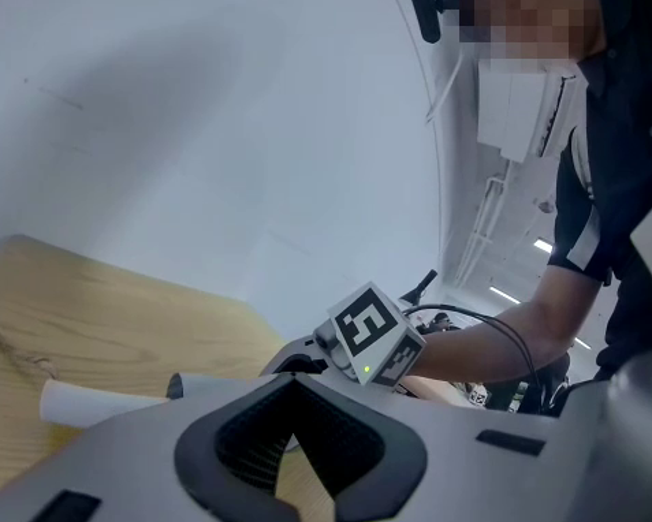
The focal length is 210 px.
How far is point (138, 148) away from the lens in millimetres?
259

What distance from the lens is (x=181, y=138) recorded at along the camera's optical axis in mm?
314

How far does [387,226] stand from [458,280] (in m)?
4.786

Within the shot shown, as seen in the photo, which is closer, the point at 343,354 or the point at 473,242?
the point at 343,354

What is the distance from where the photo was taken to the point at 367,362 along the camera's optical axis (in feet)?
0.548

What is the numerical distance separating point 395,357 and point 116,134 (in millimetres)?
524

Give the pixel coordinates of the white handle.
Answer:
(105, 399)

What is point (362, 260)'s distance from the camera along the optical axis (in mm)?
1111

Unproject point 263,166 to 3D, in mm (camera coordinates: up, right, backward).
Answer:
(244, -153, -482)

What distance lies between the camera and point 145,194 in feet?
0.988

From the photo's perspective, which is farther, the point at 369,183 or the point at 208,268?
the point at 369,183

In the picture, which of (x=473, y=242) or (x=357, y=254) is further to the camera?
(x=473, y=242)

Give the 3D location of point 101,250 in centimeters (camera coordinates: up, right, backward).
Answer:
(2.5, -43.2, -26.3)

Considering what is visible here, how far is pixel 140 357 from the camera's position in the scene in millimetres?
174

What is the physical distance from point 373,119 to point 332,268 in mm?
635

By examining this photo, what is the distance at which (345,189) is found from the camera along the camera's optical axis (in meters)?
0.764

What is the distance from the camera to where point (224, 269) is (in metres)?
0.513

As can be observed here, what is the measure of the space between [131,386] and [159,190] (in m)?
0.359
